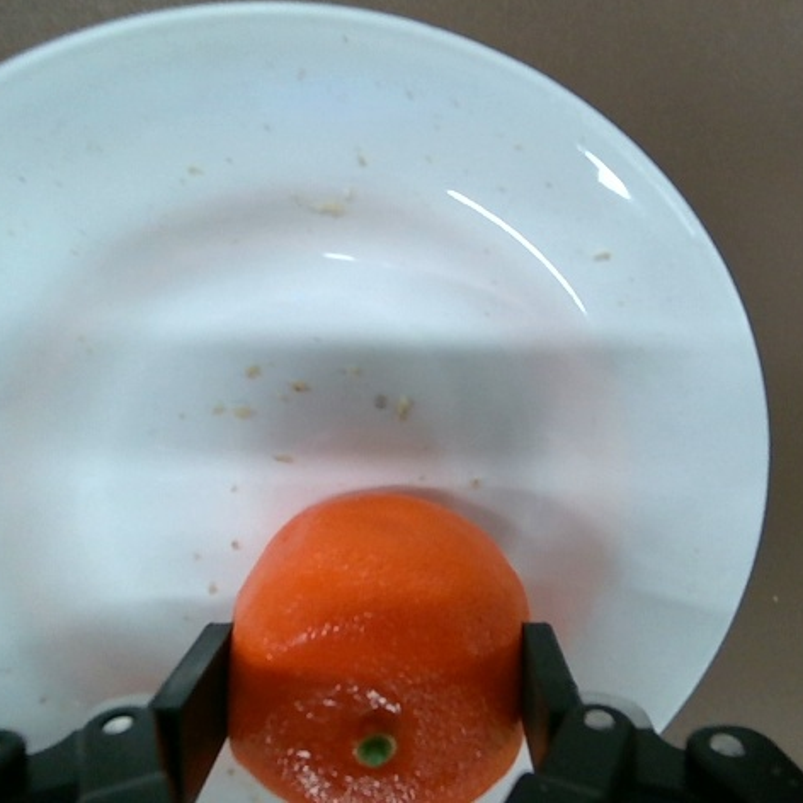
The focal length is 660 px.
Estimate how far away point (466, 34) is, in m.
0.151
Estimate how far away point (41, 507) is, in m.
0.163
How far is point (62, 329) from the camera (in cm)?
15.3
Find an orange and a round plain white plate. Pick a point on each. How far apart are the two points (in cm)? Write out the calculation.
Orange: pixel (381, 608), depth ≈ 13.3 cm
Round plain white plate: pixel (218, 267), depth ≈ 15.5 cm
Difference in the image plane ≈ 8.3 cm
Depth difference = 15.5 - 13.3 = 2.2 cm
Total distance = sqrt(difference in the image plane^2 + depth difference^2) = sqrt(8.3^2 + 2.2^2) = 8.6 cm
